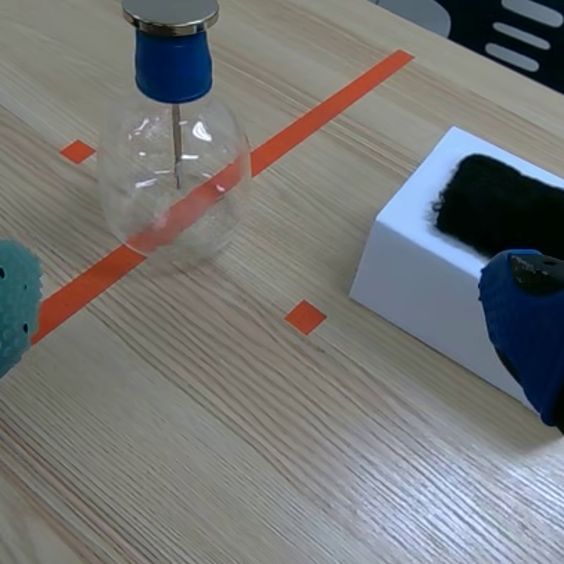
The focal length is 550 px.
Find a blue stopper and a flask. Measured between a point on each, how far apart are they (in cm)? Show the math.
Blue stopper: at (172, 64), depth ~ 26.7 cm
Flask: at (172, 154), depth ~ 29.3 cm
Offset across the image ~ 4.0 cm
Depth offset = 29.3 - 26.7 = 2.6 cm
Total distance = sqrt(offset across the image**2 + depth offset**2) = sqrt(4.0**2 + 2.6**2) = 4.8 cm
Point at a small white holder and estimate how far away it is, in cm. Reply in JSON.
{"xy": [416, 275], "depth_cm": 30.2}
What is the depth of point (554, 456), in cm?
30.5
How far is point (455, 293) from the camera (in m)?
0.295
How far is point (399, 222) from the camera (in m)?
0.295
